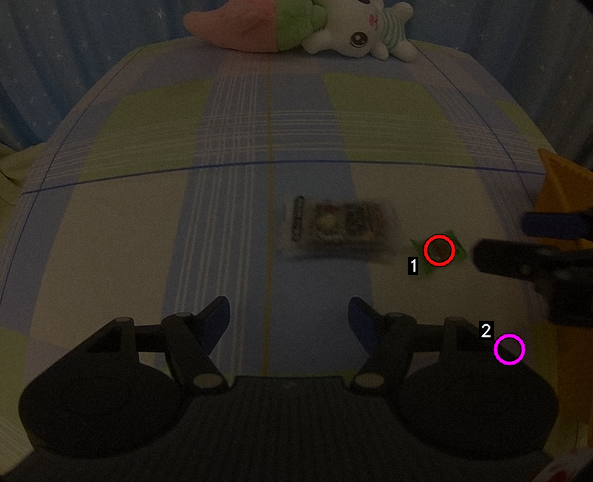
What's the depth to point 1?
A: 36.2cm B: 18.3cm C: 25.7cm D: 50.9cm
B: 18.3cm
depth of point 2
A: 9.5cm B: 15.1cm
B: 15.1cm
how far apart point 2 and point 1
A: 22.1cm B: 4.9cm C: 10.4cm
C: 10.4cm
